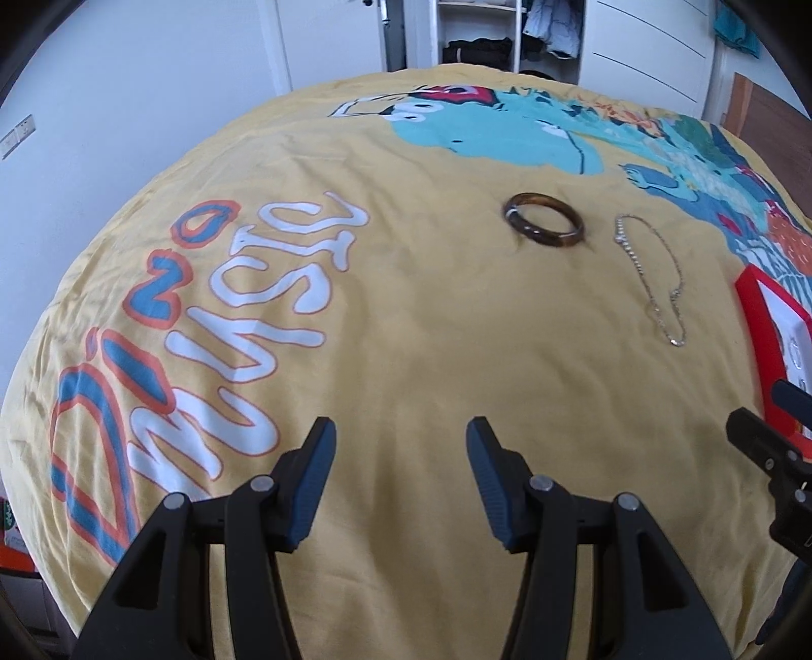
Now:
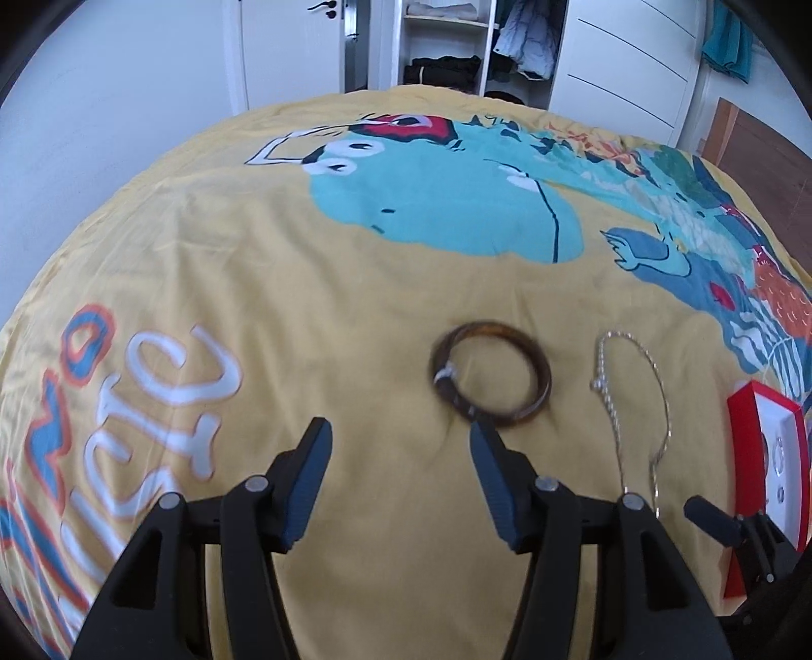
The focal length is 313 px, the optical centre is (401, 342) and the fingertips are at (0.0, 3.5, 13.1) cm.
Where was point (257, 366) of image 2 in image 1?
[378, 214]
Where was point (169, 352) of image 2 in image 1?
[302, 209]
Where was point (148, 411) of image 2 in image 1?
[286, 240]
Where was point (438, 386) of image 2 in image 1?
[510, 218]
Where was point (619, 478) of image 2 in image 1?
[646, 292]
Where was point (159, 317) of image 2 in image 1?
[285, 195]
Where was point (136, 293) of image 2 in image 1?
[256, 187]
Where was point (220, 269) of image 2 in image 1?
[337, 167]
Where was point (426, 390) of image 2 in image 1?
[502, 222]
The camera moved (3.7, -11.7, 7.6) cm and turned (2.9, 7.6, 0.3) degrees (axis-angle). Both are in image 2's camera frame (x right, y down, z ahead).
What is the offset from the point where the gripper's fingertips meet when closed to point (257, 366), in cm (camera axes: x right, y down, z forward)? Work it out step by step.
Same point in image 1: (378, 214)
Lens distortion: too large to triangulate
Depth ≈ 18.1 cm
Right of the camera ≈ -9.1 cm
Down from the camera ≈ 1.5 cm
From the fingertips = (right, down, depth) - fingertips = (-9.1, 1.5, 18.1) - (0.0, 3.5, 13.1) = (-9.1, -2.0, 5.0) cm
Between the fingers? no
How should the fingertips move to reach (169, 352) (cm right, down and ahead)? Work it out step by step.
Same point in image 1: (302, 209)
Lens distortion: too large to triangulate
Depth ≈ 17.5 cm
Right of the camera ≈ -16.4 cm
Down from the camera ≈ 0.7 cm
From the fingertips = (right, down, depth) - fingertips = (-16.4, 0.7, 17.5) - (0.0, 3.5, 13.1) = (-16.4, -2.8, 4.4) cm
Between the fingers? no
